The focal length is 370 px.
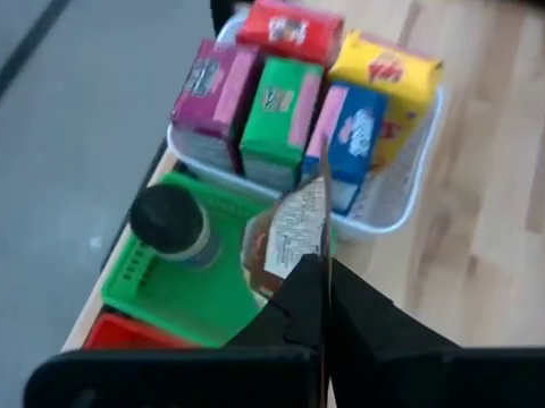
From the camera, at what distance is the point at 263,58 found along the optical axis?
0.866 ft

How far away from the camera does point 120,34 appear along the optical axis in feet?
4.712

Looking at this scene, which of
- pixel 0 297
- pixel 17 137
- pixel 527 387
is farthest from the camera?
pixel 17 137

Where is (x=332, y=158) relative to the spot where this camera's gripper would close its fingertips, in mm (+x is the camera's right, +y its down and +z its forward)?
(24, -49, 123)

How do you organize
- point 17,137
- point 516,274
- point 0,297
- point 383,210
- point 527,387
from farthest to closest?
point 17,137, point 0,297, point 516,274, point 383,210, point 527,387

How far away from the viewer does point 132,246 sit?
11.65 inches

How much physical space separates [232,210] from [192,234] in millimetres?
79

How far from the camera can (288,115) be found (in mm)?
244

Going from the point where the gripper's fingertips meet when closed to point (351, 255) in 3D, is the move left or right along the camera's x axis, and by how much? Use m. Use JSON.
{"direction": "right", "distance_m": 0.060}

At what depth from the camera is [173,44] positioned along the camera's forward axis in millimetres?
1429

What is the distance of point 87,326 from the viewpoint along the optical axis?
0.325 m

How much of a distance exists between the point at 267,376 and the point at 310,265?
0.063m

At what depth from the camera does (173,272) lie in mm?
338

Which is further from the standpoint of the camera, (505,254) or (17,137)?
(17,137)

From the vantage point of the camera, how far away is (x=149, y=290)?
1.083 ft

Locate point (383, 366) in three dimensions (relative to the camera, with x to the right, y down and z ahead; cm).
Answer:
(1.7, 2.4, 5.4)

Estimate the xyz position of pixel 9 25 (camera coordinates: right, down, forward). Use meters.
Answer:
(-1.014, -0.690, 1.448)

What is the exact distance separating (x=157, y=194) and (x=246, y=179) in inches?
2.81

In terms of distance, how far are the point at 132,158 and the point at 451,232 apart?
3.781 ft

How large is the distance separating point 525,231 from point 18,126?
1.530 m

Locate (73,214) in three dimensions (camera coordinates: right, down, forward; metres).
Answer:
(-0.649, 0.035, 1.216)

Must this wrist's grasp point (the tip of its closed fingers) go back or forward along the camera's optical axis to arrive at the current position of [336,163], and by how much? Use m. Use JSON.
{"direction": "forward", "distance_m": 0.122}

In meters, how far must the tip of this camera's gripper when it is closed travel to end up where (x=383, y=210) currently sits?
0.207

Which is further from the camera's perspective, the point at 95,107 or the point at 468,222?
the point at 95,107

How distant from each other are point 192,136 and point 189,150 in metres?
0.023

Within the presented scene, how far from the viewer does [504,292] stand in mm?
329

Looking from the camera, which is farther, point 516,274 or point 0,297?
point 0,297
